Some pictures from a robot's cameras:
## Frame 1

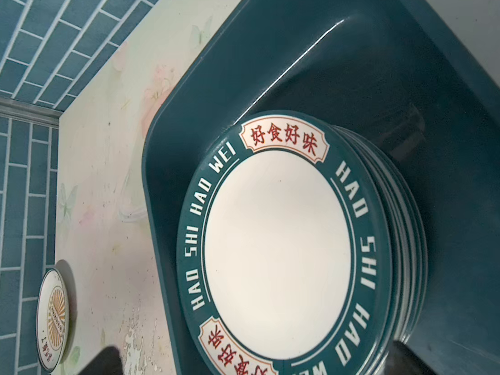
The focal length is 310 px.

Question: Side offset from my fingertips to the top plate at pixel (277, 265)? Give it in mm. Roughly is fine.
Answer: 22 millimeters to the right

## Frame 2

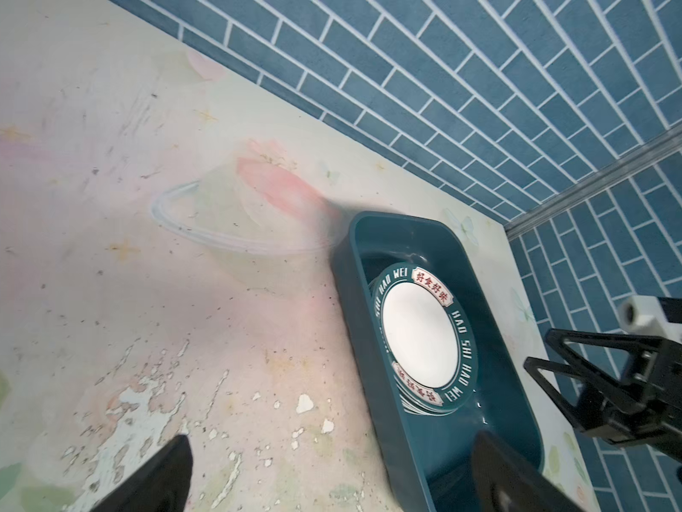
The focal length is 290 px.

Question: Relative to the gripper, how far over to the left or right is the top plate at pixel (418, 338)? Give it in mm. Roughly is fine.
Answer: 118 millimeters to the right

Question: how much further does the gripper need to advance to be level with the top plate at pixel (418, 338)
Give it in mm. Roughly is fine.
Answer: 239 millimeters

